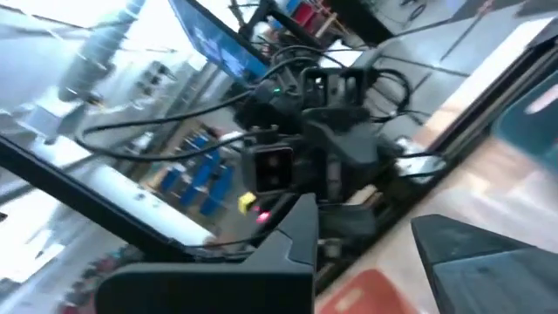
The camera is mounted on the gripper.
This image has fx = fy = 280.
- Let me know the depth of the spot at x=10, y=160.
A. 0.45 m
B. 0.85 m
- A
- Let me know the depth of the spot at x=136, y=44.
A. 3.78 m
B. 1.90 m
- A
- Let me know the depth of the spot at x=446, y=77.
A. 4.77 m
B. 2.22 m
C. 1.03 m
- B
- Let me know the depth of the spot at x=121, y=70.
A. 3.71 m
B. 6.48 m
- A
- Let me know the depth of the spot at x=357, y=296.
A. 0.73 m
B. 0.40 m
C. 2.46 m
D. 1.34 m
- B
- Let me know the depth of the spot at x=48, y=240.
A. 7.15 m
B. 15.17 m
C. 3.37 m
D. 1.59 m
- C
